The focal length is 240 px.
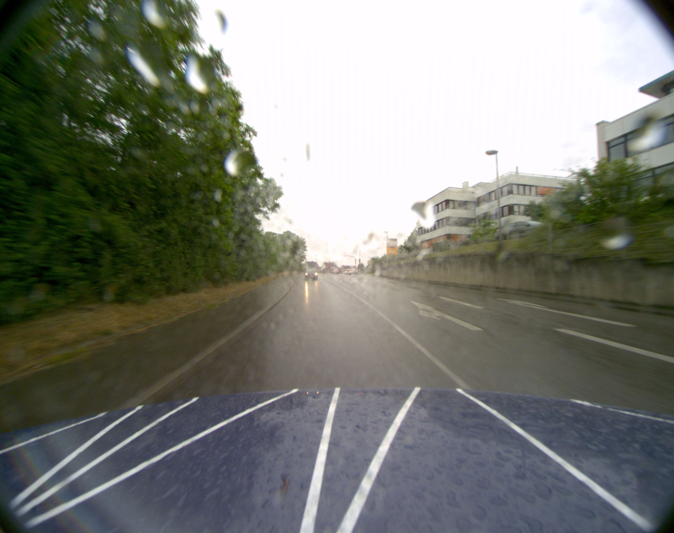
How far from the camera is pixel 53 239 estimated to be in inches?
175

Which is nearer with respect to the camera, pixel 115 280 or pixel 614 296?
pixel 115 280

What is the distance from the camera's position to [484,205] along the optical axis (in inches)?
1616

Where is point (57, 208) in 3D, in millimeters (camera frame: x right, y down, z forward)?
(-5415, -1168, 4561)

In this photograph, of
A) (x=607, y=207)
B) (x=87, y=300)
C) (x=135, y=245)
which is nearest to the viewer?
(x=87, y=300)

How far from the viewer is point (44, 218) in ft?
14.0

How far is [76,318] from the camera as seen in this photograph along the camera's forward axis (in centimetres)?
506

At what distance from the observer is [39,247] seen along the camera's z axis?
433 centimetres

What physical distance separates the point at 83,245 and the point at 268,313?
5066 millimetres

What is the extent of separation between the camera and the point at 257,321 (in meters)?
7.24

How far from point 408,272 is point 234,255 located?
20.1m

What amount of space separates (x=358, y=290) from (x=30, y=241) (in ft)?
46.0

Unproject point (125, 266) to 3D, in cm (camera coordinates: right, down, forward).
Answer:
(-549, -6, 611)

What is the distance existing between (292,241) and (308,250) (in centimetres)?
1654

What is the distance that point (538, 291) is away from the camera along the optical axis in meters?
10.7

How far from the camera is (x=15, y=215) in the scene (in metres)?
3.95

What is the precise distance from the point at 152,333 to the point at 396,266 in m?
31.1

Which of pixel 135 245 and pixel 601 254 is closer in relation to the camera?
pixel 135 245

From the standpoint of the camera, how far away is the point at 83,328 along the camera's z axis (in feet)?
16.1

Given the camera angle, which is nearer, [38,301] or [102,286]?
[38,301]

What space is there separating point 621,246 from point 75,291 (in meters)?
15.1

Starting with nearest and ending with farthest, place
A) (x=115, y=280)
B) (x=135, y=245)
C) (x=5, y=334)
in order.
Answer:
(x=5, y=334) < (x=115, y=280) < (x=135, y=245)

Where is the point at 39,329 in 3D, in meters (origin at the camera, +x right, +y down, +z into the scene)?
(-5.48, 1.11, 4.34)
